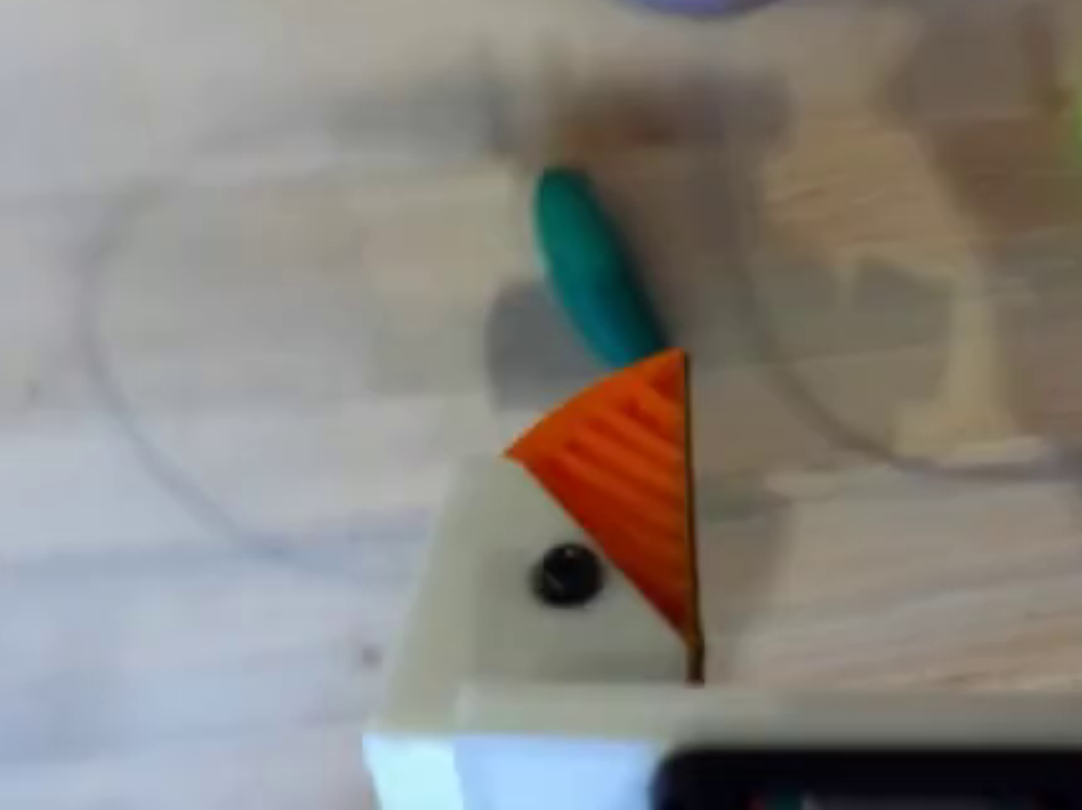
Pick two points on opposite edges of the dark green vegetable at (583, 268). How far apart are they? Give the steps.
Actual size ≈ 3.1 cm
Edge pixels: (549, 284), (627, 248)
Size in the image = √((627 − 549)² + (284 − 248)²) = 86 px
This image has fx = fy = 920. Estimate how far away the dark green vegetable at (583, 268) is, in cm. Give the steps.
Depth = focal length × actual size ÷ size in the image = 920 × 3.1 ÷ 86 = 33.2 cm
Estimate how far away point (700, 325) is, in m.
0.37
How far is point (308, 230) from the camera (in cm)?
34.5
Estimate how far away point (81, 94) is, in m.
0.33
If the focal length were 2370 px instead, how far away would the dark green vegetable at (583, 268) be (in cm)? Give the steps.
Depth = focal length × actual size ÷ size in the image = 2370 × 3.1 ÷ 86 = 85.4 cm
